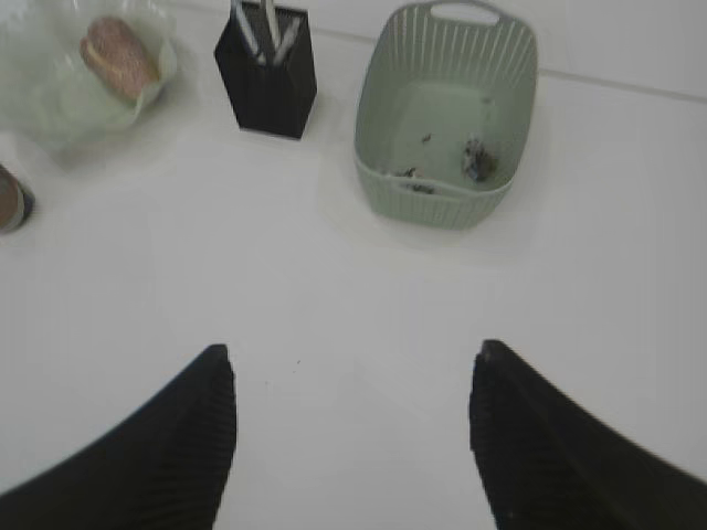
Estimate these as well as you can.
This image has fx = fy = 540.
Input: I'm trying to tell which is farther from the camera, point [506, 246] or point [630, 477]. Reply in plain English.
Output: Point [506, 246].
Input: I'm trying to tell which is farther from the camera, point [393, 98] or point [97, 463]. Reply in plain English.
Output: Point [393, 98].
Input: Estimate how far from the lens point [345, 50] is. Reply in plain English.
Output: 65.2 centimeters from the camera.
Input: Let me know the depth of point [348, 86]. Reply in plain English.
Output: Point [348, 86] sits about 63.0 centimeters away.
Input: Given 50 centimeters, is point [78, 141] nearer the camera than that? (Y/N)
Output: N
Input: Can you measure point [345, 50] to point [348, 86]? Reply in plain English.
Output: That's roughly 5.5 centimeters.
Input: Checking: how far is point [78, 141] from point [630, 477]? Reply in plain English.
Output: About 64.9 centimeters, straight-line.
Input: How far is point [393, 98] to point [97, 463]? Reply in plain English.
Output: I'd say 57.0 centimeters.
